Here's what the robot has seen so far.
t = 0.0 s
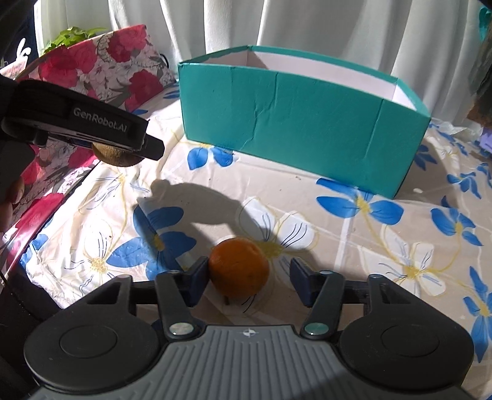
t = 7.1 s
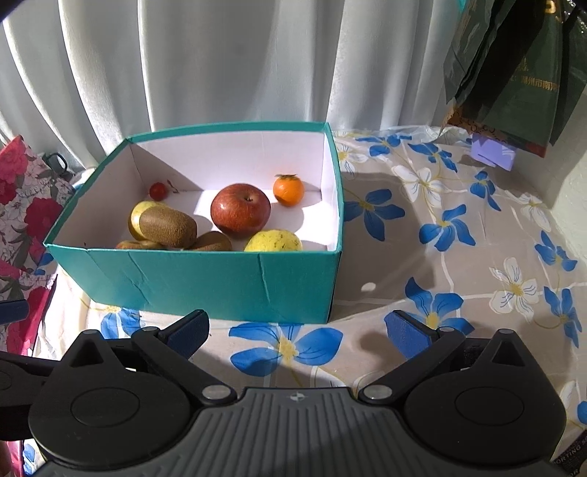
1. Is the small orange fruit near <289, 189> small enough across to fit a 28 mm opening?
no
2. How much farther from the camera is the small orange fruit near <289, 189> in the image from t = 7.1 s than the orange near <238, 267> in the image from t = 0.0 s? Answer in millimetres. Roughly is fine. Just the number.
226
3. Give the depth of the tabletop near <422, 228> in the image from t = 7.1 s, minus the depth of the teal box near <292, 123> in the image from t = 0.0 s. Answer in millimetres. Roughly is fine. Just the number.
118
